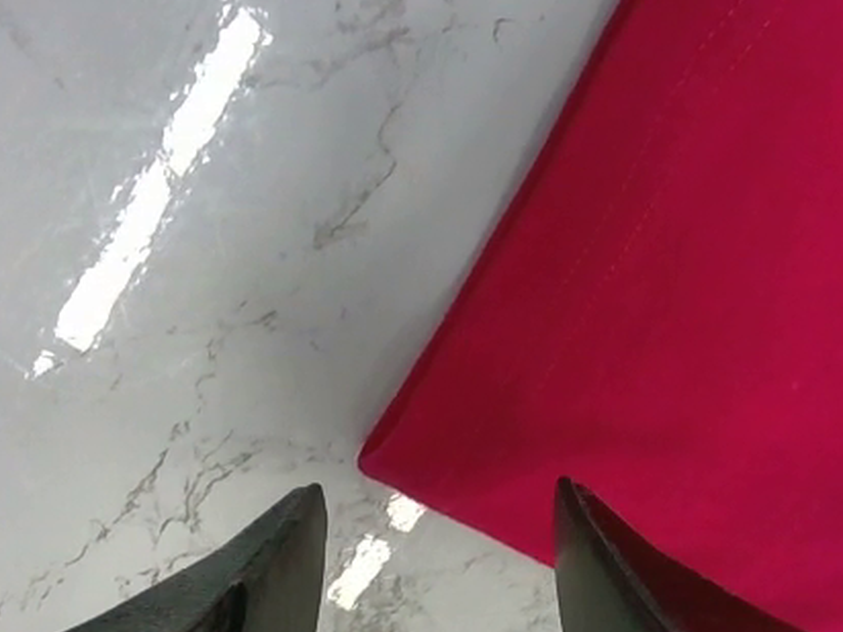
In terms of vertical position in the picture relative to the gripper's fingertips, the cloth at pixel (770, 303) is further up.
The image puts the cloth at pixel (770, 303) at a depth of 6.3 inches.
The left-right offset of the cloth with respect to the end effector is 2.6 inches to the right.
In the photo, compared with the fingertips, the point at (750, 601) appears lower.
